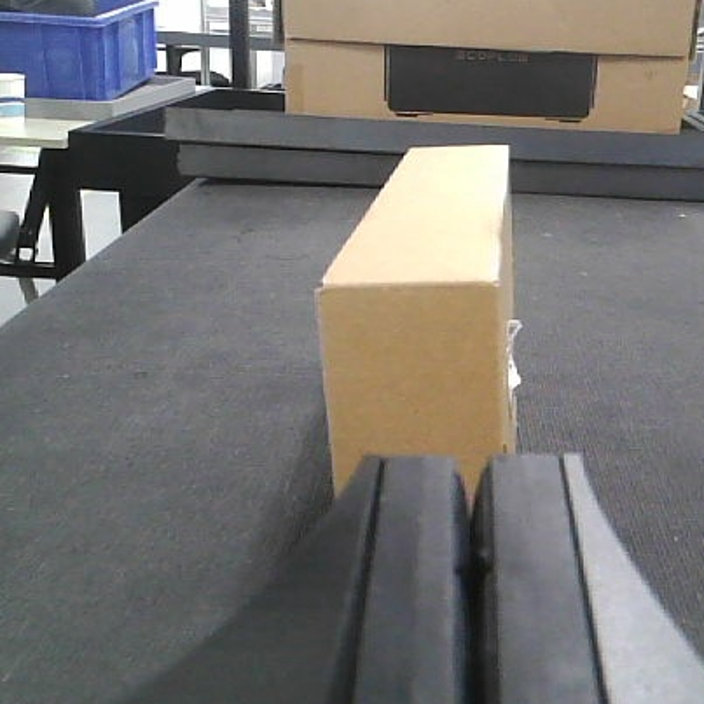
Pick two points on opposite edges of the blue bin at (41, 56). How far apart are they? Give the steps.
Actual span ≈ 14.5 cm
Edge pixels: (41, 14), (41, 96)
Apparent span = 96 - 14 = 82 px
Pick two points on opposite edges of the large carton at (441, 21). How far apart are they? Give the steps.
Actual span ≈ 46.7 cm
Edge pixels: (282, 13), (692, 35)
Apparent span = √((692 - 282)² + (35 - 13)²) = 411 px
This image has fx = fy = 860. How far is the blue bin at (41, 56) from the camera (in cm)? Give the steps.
Distance from the camera = focal length · actual span / apparent span = 860 · 14.5 / 82 = 152.1 cm
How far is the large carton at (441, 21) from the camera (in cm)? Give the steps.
Distance from the camera = focal length · actual span / apparent span = 860 · 46.7 / 411 = 97.7 cm
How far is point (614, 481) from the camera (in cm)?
44.1
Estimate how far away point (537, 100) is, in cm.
101.9
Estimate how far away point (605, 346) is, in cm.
60.4
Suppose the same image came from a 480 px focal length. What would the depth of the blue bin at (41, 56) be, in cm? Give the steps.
Distance from the camera = focal length · actual span / apparent span = 480 · 14.5 / 82 = 84.9 cm
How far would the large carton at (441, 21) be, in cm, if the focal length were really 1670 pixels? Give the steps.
Distance from the camera = focal length · actual span / apparent span = 1670 · 46.7 / 411 = 189.8 cm
